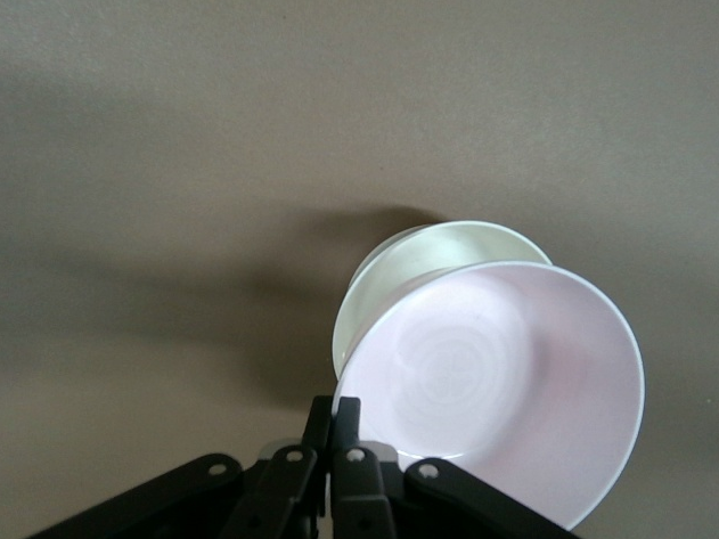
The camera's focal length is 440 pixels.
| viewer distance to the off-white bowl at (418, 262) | 231 millimeters |
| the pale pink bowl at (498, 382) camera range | 208 millimeters |
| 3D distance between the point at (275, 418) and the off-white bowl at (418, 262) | 124 millimeters |
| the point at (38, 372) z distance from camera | 230 millimeters |
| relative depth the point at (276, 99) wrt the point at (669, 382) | -83 millimeters |
